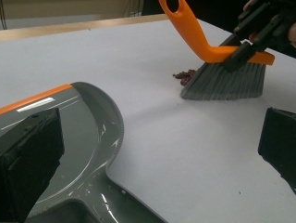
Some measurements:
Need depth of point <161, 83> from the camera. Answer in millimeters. Approximately 320 millimeters
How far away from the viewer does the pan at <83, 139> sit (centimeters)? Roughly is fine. Approximately 20 centimeters
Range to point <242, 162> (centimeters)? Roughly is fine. Approximately 23 centimeters
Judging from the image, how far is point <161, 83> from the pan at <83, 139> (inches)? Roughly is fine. Approximately 6 inches
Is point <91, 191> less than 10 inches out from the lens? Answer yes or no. Yes
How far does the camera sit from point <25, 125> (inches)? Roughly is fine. Approximately 3 inches
